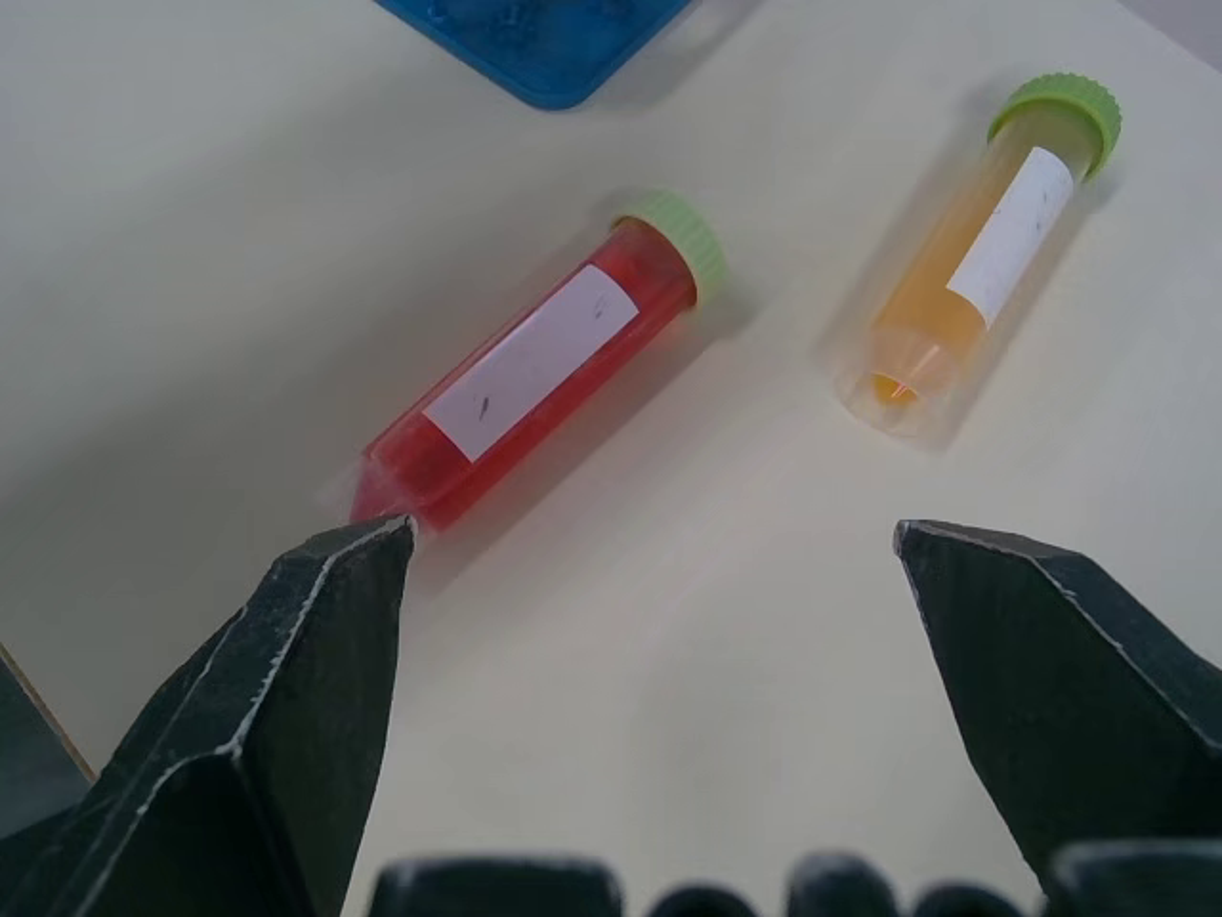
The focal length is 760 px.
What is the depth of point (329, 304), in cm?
21.4
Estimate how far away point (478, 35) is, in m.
0.246
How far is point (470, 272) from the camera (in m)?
0.222
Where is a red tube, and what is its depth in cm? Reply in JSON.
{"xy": [526, 373], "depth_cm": 18.7}
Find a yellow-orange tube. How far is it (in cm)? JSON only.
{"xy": [974, 258], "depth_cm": 22.0}
